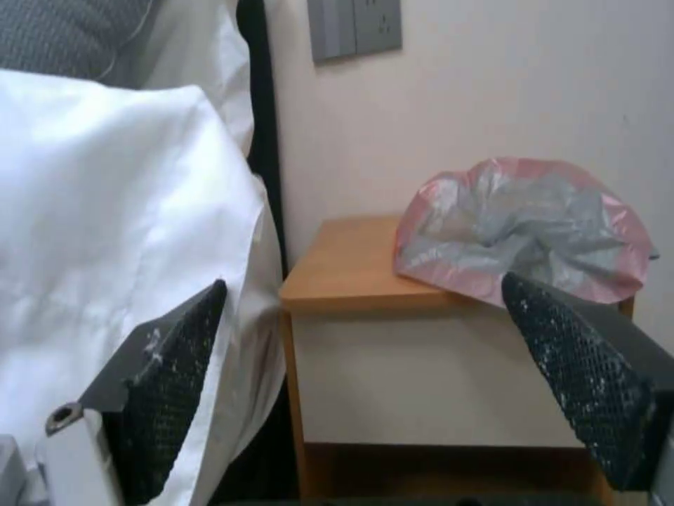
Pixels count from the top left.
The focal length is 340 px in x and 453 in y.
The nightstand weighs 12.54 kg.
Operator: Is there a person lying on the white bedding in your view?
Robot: No, nobody is there.
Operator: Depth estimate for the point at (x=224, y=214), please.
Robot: Somewhere near 13.3 cm.
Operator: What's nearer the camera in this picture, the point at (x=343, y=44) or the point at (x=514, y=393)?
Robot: The point at (x=514, y=393) is closer.
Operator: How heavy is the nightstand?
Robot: The nightstand weighs 12.54 kg.
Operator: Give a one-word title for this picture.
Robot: Bedside
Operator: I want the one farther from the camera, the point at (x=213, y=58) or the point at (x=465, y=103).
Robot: The point at (x=465, y=103) lies farther out.
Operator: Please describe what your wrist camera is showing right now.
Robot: A wooden nightstand with a pale drawer front stands against a light wall, with a crumpled translucent pink and grey plastic bag on top. White bedding fills the left side, and a grey socket panel is on the wall above. Two dark, textured gripper fingers reach in from the lower left and right.
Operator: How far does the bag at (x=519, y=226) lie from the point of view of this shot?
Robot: 39.1 cm or so.
